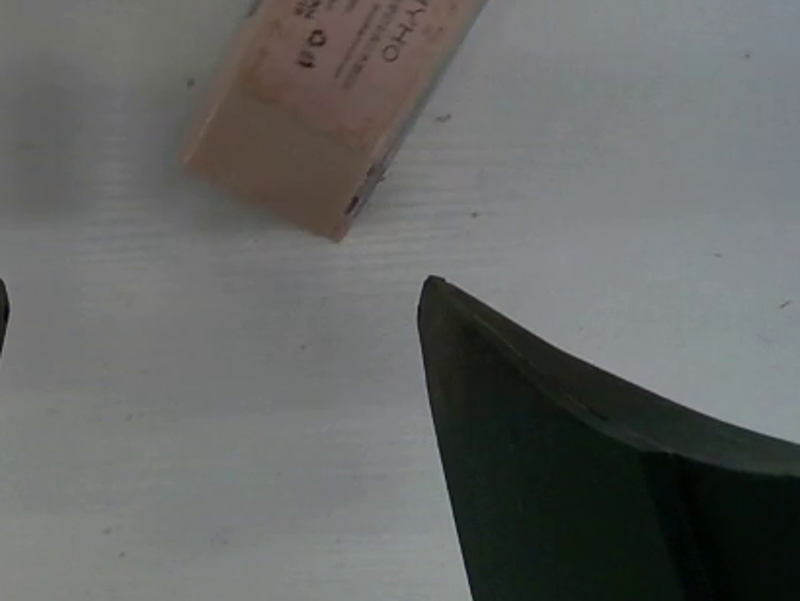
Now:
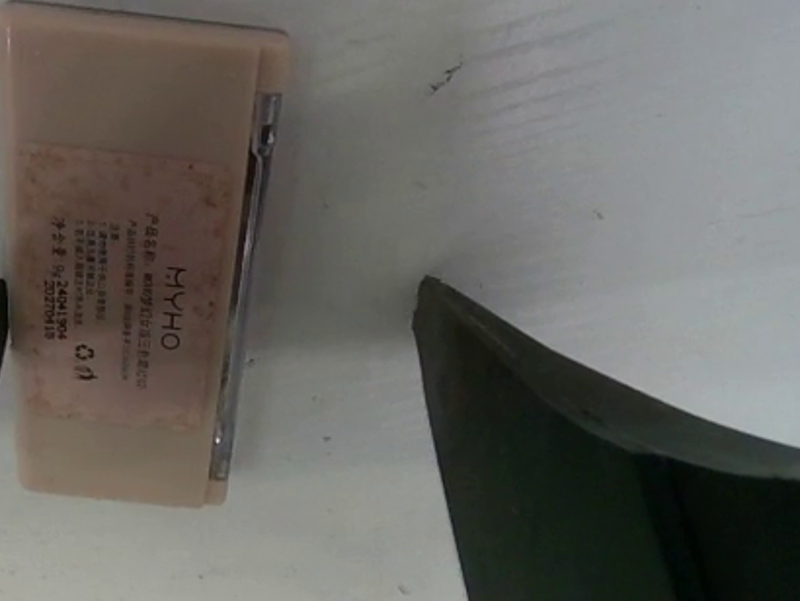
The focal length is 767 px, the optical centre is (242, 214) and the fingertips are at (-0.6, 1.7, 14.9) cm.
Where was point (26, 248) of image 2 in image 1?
out of view
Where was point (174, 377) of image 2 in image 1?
[375, 90]
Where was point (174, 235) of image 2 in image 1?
out of view
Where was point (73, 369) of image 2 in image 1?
[298, 52]
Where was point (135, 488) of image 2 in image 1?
[286, 199]
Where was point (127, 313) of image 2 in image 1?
[372, 13]
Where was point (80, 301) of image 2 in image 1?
out of view
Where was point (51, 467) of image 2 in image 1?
[222, 152]
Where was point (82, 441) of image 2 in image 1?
[266, 134]
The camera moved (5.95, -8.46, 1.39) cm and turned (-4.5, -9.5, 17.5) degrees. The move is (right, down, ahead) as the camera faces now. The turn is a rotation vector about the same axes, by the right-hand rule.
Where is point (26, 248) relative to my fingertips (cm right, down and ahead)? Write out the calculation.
Same point in image 1: out of view, so can't triangulate
Depth by eye ≈ 13.5 cm
Right of the camera = (x - centre x) · depth / focal length = (26 - 242) · 13.5 / 767 = -3.8 cm
Down from the camera = (y - centre y) · depth / focal length = (248 - 214) · 13.5 / 767 = 0.6 cm
From the fingertips = (right, down, depth) - fingertips = (-3.8, 0.6, 13.5) - (-0.6, 1.7, 14.9) = (-3.2, -1.1, -1.4) cm
Would closing now pinch that exact spot? maybe
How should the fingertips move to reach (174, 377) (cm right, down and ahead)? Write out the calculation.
Same point in image 1: (375, 90)
Lens distortion: small
With the camera's turn undone = (375, 90) rotated by (4.5, 9.5, -17.5) degrees = (456, -35)
Parallax in y = -35 - 377 = -412 px
Pixels from centre = -35 - 214 = -249 px
Depth = (focal length · move down - pixels from centre · move ahead) / parallax = (767 · (-8.46) - (-249) · 1.39) / (-412) = (-6488.82 - (-346.11)) / (-412) = -6142.71 / (-412) = 14.9 cm
Right of the camera = (x - centre x) · depth / focal length = (174 - 242) · 14.9 / 767 = -1.3 cm
Down from the camera = (y - centre y) · depth / focal length = (377 - 214) · 14.9 / 767 = 3.2 cm
From the fingertips = (right, down, depth) - fingertips = (-1.3, 3.2, 14.9) - (-0.6, 1.7, 14.9) = (-0.7, 1.5, 0.0) cm
Would closing now pinch that exact spot? yes
